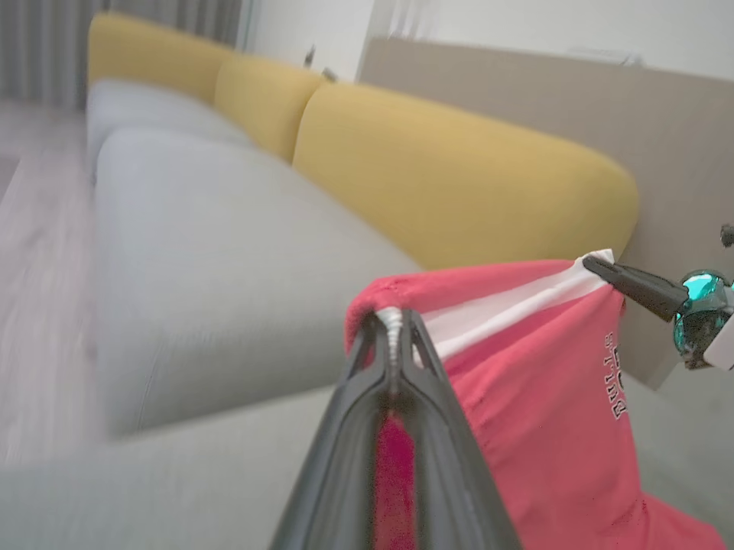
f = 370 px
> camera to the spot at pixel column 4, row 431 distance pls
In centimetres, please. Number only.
60.4
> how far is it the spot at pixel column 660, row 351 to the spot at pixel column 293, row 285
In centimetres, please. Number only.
78.5
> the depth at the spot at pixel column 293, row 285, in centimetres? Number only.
56.2
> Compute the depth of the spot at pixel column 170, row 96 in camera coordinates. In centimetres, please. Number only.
193.7
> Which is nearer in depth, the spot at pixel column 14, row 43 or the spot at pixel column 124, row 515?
spot at pixel column 124, row 515
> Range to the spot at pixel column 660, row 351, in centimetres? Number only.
75.2
